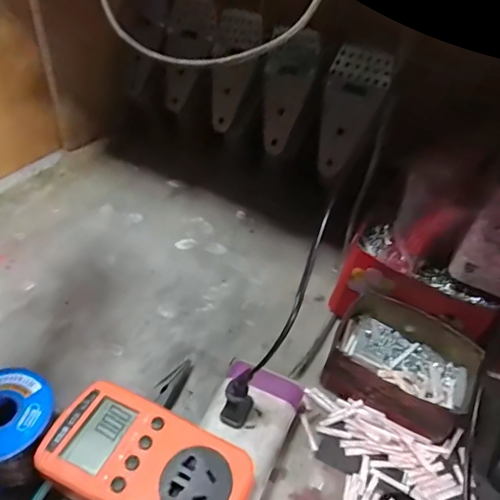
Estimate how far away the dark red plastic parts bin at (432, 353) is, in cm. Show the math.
Edges: (334, 334), (473, 403)
Physical size ≈ 13.1 cm
Size in pixels = √((473 - 334)² + (403 - 334)²) = 155 px
Focal length ≈ 440 px
Depth = focal length × physical size / size in pixels = 440 × 13.1 / 155 = 37.2 cm
